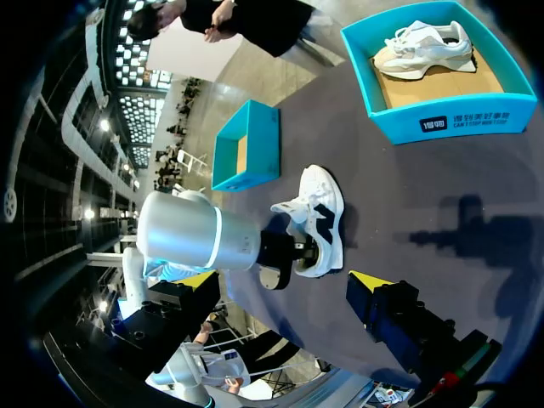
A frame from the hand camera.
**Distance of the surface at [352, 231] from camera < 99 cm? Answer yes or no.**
Yes.

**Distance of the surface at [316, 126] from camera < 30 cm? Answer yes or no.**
No.

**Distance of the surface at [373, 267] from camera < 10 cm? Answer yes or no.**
No.

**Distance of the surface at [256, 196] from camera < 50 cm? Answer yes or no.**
No.

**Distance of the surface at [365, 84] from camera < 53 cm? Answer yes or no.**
Yes.

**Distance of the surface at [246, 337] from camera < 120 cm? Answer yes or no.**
No.

